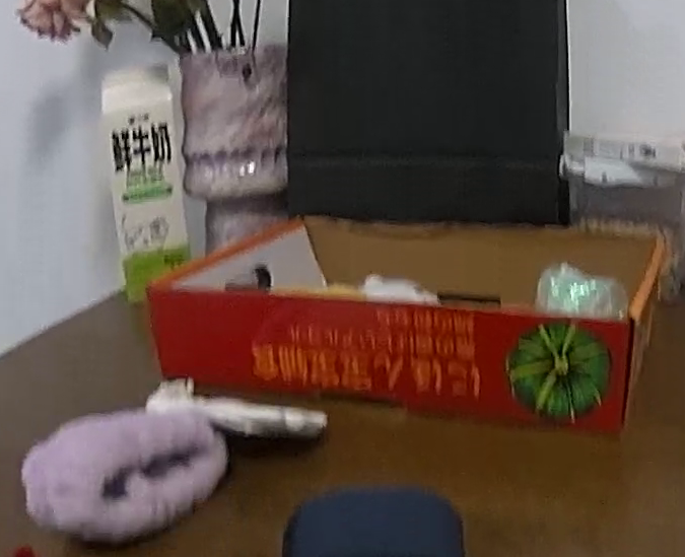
**Tell me the distance from the viewpoint to point [399, 422]. (Unit: m)**
Maybe 0.435 meters.

**Point [75, 258]: more than 0.5 meters from the lens or not? Return a boolean.**
True

**Could you estimate how far point [684, 131] is from the camera? (Unit: m)**
Close to 0.669 meters.

**Judging from the image, how far is point [75, 258] from point [328, 180]? (Unit: m)**
Close to 0.466 meters.

**Please tell me the depth of point [328, 180] as seen from the camera. (Unit: m)**
It's about 0.702 meters away.

